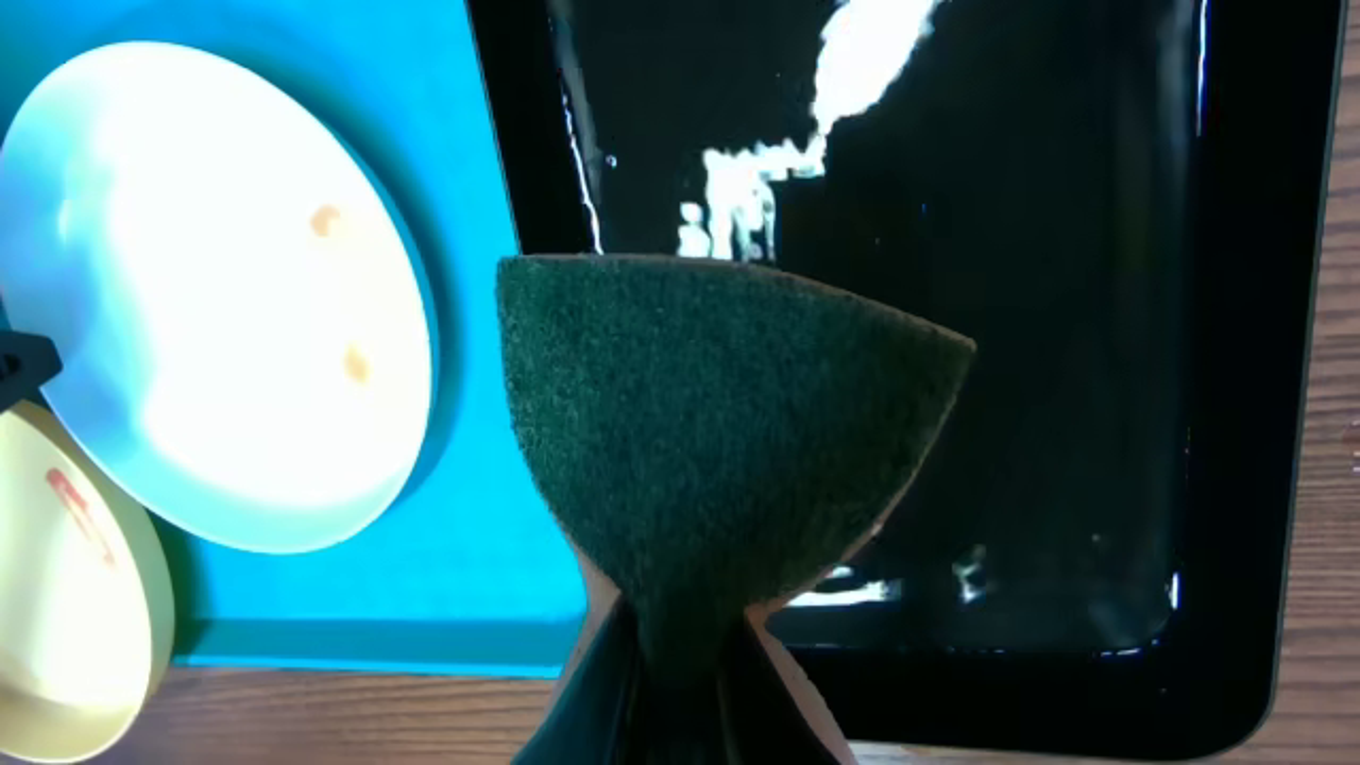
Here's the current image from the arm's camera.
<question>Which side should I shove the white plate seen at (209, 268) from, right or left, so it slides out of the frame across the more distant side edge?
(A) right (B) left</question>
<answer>B</answer>
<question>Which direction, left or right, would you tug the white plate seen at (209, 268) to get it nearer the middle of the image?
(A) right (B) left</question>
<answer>A</answer>
